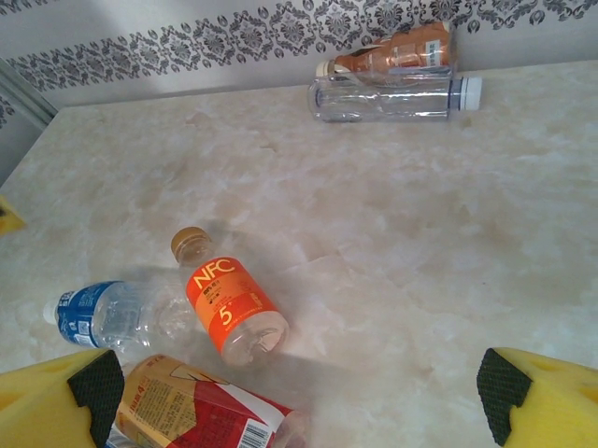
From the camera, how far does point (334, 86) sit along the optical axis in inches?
16.86

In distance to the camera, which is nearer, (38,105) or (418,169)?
(418,169)

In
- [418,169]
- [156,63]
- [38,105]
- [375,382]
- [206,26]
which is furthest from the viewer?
[38,105]

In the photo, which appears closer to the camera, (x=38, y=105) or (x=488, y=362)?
(x=488, y=362)

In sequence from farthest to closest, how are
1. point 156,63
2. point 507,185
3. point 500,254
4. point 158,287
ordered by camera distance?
point 156,63 > point 158,287 > point 507,185 > point 500,254

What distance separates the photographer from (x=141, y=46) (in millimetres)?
543

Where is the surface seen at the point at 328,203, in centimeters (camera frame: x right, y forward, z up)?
(3.1, 39.0, 2.5)

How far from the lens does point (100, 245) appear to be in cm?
47.1

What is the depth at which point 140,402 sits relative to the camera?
0.269 m

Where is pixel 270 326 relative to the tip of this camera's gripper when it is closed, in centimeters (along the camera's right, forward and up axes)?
(-2.4, 20.0, -4.3)

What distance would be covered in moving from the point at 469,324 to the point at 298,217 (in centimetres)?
19.2

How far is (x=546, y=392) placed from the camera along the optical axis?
70 mm

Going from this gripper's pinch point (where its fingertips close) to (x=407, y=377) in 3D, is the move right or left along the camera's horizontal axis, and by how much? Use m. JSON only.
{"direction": "right", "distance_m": 0.082}

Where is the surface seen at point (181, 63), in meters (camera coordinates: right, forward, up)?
(-0.177, 0.551, 0.249)

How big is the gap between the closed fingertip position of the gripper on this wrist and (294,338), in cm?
24.0

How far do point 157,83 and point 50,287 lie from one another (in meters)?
0.354

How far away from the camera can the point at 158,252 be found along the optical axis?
43.2 centimetres

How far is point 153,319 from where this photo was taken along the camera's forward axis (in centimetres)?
38.0

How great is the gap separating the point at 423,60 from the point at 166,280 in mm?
365

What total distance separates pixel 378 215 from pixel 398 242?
3.6 cm

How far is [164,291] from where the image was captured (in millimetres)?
393

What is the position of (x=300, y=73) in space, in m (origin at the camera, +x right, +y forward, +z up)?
(0.002, 0.512, 0.217)

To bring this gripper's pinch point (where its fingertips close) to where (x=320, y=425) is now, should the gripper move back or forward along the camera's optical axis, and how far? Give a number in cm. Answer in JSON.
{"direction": "forward", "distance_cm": 18.7}

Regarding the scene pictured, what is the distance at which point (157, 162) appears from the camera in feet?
1.715

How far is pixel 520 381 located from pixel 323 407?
0.238m

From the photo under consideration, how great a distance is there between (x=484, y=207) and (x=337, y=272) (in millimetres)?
145

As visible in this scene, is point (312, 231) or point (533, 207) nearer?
point (533, 207)
